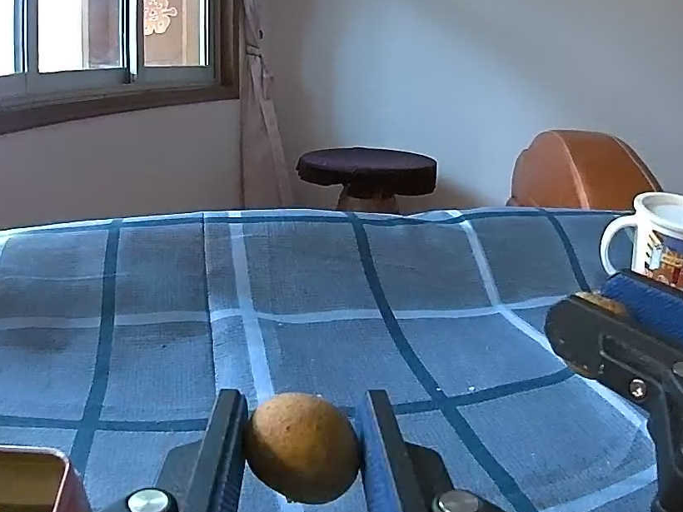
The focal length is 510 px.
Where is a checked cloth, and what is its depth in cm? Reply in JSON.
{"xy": [209, 299], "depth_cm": 37.3}
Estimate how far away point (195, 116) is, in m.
2.05
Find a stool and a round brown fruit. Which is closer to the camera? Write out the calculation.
Stool: at (367, 174), depth ≈ 206.1 cm
Round brown fruit: at (302, 459), depth ≈ 9.9 cm
Compare the depths: 9.9 < 206.1
Closer: round brown fruit
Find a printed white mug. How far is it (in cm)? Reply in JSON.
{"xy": [671, 245], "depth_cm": 34.6}
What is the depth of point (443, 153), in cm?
242.6
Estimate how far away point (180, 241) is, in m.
0.40
